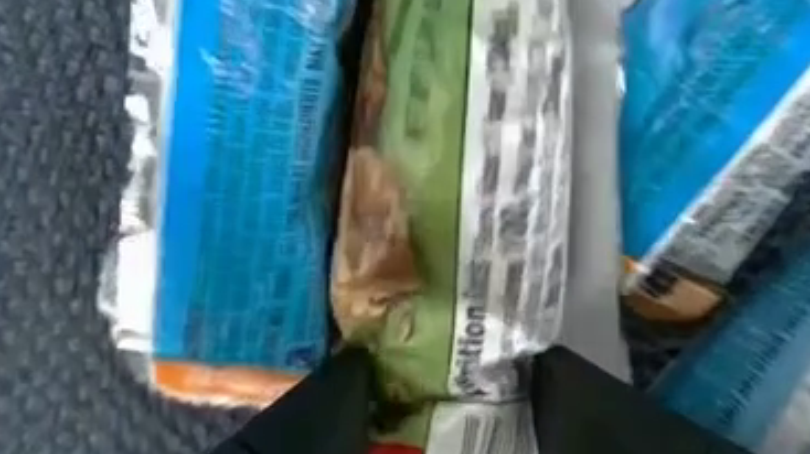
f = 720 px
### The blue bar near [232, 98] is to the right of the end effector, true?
No

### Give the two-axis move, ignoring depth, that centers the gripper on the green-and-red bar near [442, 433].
0.3 centimeters left; 0.0 centimeters down

